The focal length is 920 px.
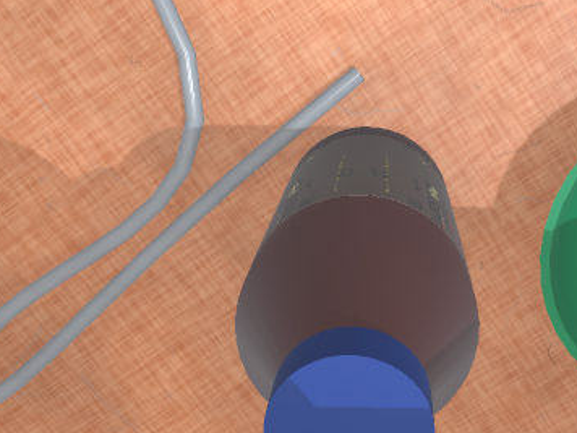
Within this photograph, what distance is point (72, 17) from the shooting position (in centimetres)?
30.4

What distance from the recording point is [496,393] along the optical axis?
0.323 m

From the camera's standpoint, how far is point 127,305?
1.075 feet

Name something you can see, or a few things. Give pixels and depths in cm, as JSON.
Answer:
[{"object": "bottle", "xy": [357, 318], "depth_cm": 17.4}]

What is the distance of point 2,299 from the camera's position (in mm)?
332

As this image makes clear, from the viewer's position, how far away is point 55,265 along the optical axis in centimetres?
32.6

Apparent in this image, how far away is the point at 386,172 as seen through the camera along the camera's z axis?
0.782 ft

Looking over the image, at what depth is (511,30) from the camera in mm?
290

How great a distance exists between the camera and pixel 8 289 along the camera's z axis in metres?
0.330
